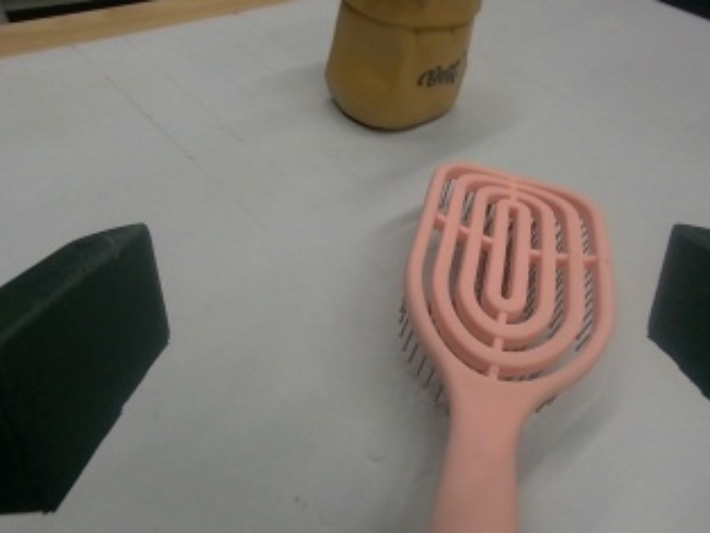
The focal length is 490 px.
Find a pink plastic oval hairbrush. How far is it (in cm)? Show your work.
Location: (509, 298)
Endpoints: (420, 353), (597, 353)
Span in the image = 597 - 420 = 177 px
True span ≈ 5.7 cm
Depth = focal length × true span / span in the image = 490 × 5.7 / 177 = 15.8 cm
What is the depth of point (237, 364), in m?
0.176
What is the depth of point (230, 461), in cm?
15.2
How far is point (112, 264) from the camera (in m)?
0.071
